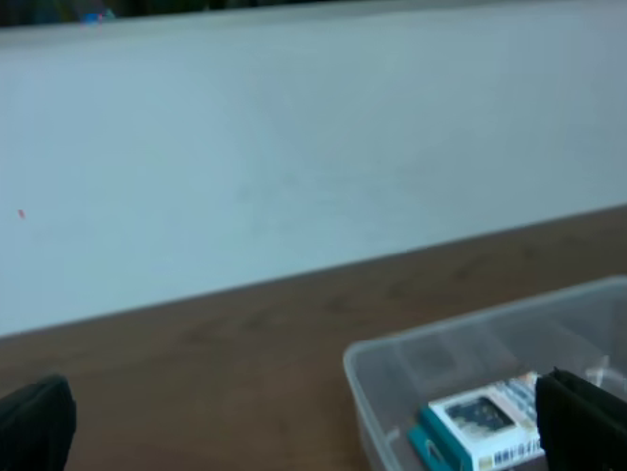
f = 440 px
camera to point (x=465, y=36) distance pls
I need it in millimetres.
613
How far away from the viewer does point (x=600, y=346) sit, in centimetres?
45.9
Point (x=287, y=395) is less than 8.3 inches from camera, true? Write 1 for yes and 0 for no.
0
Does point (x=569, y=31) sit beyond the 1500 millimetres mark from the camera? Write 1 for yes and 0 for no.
0
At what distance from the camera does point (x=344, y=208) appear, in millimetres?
669
